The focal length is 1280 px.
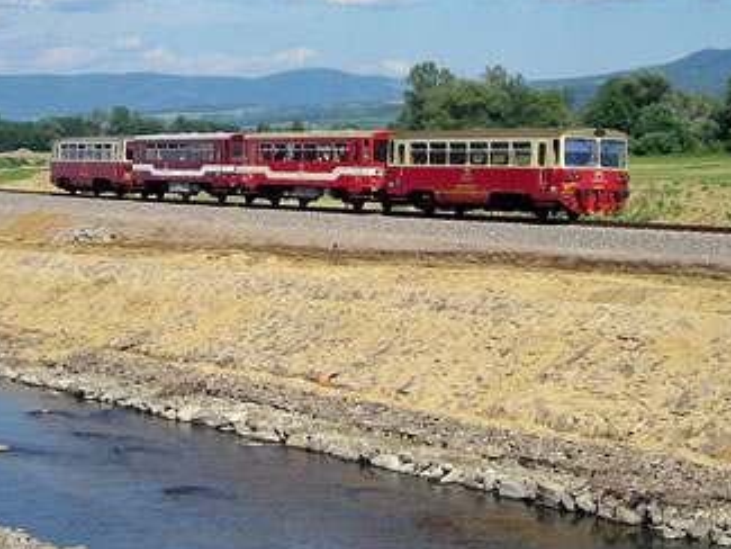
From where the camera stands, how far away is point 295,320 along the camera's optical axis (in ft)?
114

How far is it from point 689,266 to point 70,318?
19748 millimetres

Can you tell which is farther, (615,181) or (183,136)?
(183,136)

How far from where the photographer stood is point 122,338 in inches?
1486

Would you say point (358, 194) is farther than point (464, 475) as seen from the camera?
Yes

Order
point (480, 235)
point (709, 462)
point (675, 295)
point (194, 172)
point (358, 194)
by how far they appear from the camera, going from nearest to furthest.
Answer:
point (709, 462)
point (675, 295)
point (480, 235)
point (358, 194)
point (194, 172)

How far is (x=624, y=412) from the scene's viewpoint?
25501 mm

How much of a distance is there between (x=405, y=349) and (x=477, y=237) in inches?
330

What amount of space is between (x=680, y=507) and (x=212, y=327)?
17.8 metres

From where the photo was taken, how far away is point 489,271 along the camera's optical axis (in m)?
35.1

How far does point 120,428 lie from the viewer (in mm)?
29807

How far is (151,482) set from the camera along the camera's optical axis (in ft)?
82.6

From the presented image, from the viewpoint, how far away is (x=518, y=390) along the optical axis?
27698mm

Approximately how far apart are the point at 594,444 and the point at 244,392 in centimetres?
1000

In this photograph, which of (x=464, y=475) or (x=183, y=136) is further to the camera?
(x=183, y=136)

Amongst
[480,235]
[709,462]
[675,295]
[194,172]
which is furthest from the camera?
[194,172]

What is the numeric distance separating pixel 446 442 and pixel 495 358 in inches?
139

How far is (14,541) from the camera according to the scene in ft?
67.9

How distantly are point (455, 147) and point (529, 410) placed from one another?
768 inches

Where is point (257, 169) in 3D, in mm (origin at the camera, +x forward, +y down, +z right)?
(55306, -4551, -4696)

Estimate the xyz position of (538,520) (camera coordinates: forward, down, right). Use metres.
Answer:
(22.15, 4.21, 2.97)

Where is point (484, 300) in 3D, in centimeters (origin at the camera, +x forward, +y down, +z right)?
(3194, 64, 298)

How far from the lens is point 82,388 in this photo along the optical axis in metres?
33.9
